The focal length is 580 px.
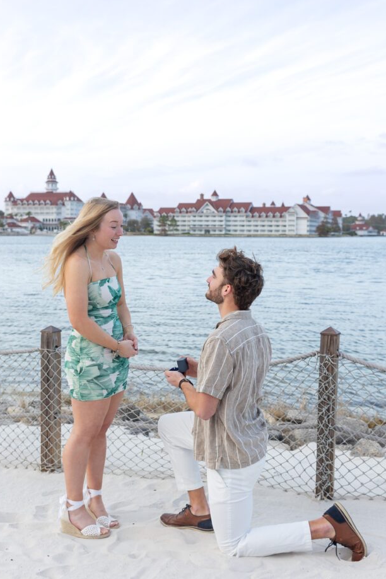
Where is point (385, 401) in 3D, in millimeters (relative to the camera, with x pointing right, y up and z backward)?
(3030, -1760, -9066)

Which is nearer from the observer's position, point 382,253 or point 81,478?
point 81,478

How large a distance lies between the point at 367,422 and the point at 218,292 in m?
5.31

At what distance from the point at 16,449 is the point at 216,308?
19.4m

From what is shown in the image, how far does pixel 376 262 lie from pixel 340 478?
2213 inches

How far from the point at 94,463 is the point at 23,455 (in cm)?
170

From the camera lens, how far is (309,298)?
28.1m

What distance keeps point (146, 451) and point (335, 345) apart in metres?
2.29

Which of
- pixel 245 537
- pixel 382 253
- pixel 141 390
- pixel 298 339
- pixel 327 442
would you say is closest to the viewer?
pixel 245 537

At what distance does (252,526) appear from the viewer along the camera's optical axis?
12.2 feet

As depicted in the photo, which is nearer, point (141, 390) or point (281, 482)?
point (281, 482)

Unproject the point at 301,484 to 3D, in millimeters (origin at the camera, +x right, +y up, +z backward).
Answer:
(864, -1554, -4627)

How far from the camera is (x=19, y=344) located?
54.5 ft

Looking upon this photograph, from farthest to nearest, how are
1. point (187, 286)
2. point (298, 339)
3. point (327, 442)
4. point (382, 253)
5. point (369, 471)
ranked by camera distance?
point (382, 253), point (187, 286), point (298, 339), point (369, 471), point (327, 442)

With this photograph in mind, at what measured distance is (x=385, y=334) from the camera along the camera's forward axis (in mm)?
18805

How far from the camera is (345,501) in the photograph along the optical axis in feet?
13.7

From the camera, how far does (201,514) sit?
3.59 m

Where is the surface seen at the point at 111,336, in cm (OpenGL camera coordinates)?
(-48, -28, -342)

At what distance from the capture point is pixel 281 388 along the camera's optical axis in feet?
28.1

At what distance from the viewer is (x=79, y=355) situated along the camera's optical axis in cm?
339

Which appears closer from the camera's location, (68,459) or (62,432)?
(68,459)

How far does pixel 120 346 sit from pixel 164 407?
4365 mm

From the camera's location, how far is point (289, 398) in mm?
8661
